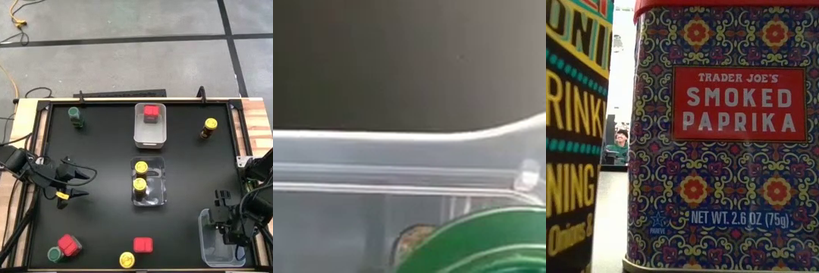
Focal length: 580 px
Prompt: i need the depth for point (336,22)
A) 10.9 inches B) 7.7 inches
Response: B)

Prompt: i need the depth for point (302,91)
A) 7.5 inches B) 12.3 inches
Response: A)

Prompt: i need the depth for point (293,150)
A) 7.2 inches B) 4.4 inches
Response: A)

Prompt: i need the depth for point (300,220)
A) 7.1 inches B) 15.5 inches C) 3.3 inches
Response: A)

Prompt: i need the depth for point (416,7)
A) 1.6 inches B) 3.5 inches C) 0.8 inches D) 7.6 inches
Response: D)

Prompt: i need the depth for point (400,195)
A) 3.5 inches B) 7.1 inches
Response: B)

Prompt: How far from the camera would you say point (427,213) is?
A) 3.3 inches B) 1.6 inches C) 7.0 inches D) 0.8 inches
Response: C)

